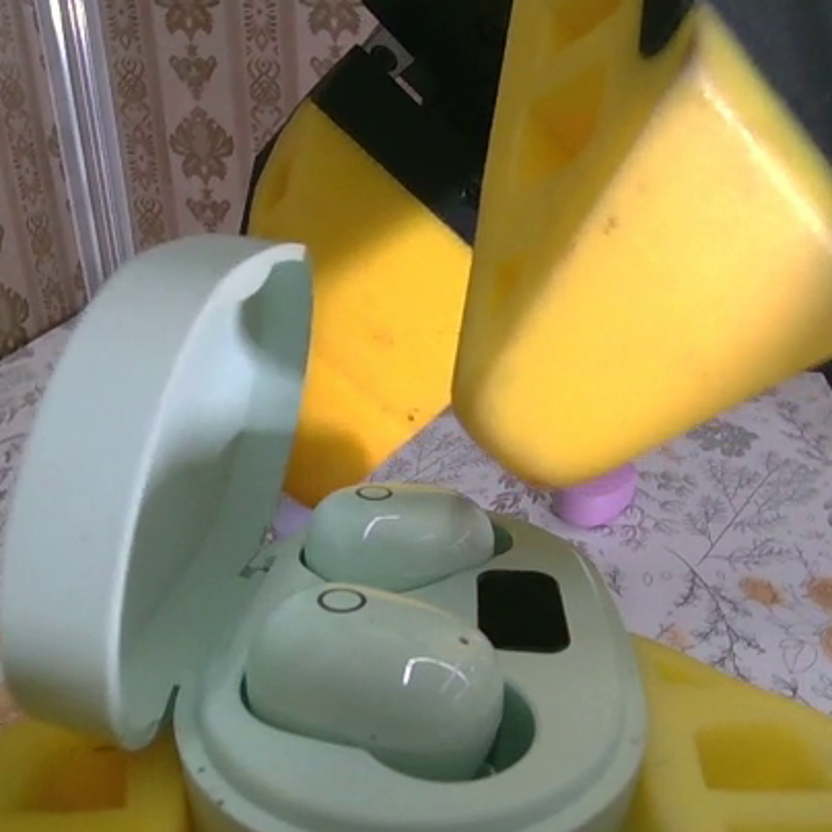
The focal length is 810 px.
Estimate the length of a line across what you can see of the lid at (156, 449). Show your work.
True size: about 3.9 cm
Edges: (85, 728), (212, 236)
Apparent size = sqrt((212 - 85)^2 + (728 - 236)^2) = 508 px
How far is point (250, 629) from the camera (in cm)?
7.2
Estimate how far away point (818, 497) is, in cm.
50.9
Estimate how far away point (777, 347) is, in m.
0.068
